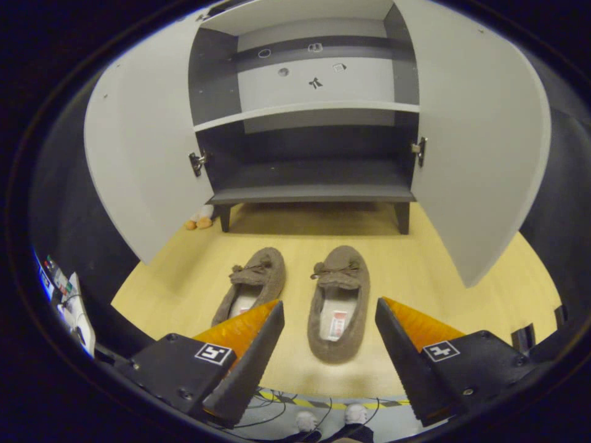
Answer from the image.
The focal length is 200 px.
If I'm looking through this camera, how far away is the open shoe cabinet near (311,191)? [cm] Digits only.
40.4

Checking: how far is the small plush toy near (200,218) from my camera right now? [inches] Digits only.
22.1

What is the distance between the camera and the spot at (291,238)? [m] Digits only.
0.474

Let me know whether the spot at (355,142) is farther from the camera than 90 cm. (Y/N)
N

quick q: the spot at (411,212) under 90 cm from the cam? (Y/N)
Y

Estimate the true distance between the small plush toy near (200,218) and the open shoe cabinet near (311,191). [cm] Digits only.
36.9

